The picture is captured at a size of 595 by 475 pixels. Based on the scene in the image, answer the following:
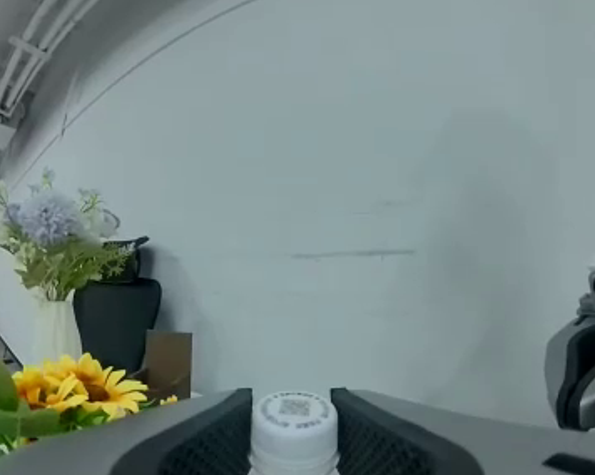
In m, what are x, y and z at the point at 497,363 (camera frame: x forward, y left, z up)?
(0.437, -0.450, -0.270)

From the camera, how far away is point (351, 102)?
654mm

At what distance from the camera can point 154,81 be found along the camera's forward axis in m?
1.045

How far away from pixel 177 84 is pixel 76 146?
1.040 metres

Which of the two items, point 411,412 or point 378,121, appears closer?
point 411,412

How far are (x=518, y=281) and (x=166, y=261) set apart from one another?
1.027 m

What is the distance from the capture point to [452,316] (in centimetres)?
49.2

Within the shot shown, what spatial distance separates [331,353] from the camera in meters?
0.577

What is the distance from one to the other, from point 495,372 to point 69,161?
2.354 m

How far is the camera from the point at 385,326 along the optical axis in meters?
0.542

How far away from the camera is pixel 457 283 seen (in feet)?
1.638

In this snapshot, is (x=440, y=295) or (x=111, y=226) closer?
(x=111, y=226)

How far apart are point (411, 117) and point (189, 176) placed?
2.336 ft

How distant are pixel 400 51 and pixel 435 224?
514 millimetres

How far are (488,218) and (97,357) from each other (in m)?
1.224

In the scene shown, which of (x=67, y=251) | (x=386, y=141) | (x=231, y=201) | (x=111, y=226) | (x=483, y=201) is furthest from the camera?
(x=231, y=201)

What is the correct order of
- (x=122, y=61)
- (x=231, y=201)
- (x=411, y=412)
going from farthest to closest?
(x=122, y=61) → (x=231, y=201) → (x=411, y=412)

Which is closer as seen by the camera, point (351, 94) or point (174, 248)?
point (351, 94)

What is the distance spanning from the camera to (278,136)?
0.723m

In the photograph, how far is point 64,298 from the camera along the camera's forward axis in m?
0.263

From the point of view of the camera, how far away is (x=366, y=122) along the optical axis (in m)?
0.630

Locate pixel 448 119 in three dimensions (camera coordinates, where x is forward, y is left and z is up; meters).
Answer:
(0.555, -0.371, 0.298)

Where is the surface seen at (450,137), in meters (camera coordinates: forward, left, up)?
(0.548, -0.367, 0.247)
